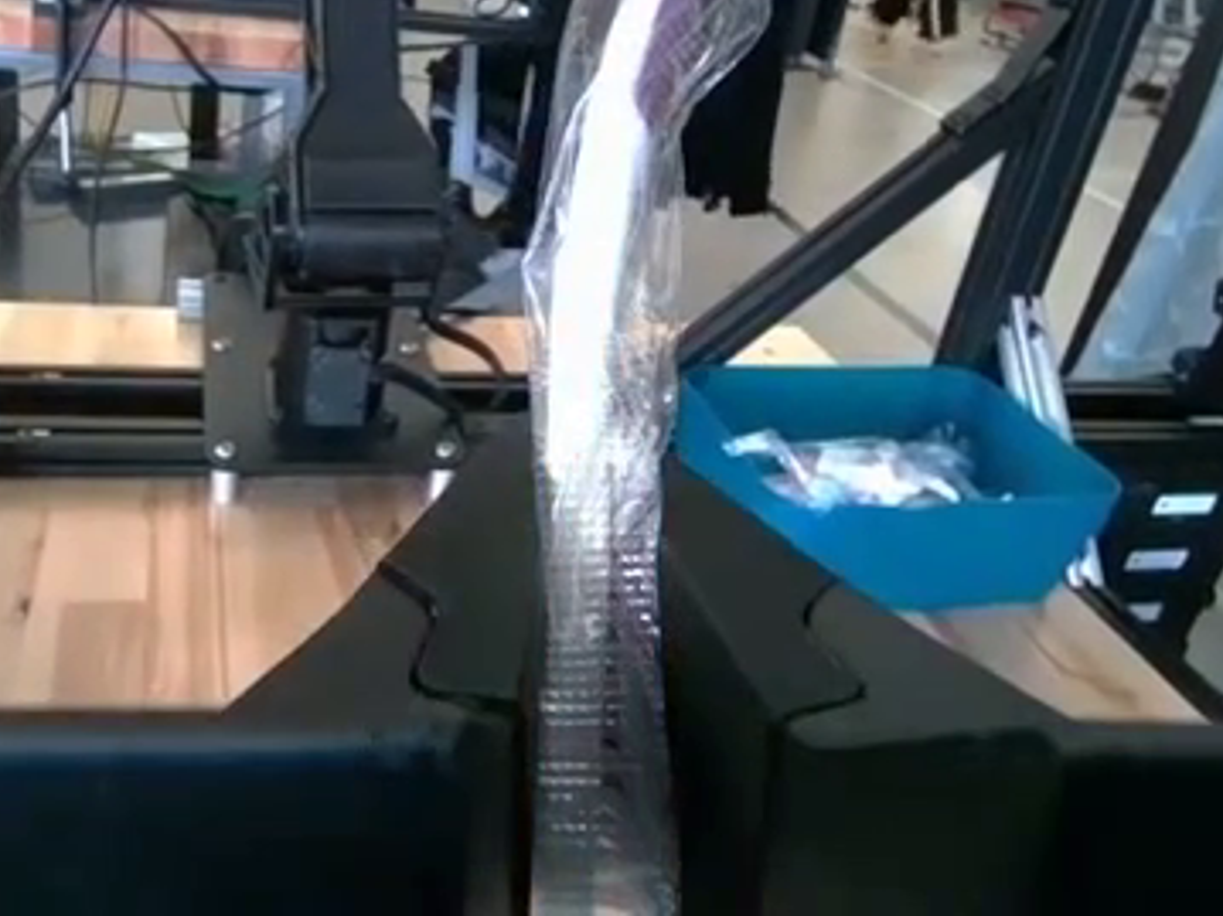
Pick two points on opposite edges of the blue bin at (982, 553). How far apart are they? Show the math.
True size ≈ 17.1 cm
Opposite edges: (765, 369), (1055, 584)
Size in the image = √((1055 − 765)² + (584 − 369)²) = 361 px
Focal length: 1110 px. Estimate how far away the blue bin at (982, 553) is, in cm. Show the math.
Depth = focal length × true size / size in the image = 1110 × 17.1 / 361 = 52.6 cm
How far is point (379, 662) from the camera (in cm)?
6.4
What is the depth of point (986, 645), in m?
0.505
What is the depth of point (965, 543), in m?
0.499
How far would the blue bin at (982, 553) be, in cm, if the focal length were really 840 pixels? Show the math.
Depth = focal length × true size / size in the image = 840 × 17.1 / 361 = 39.8 cm
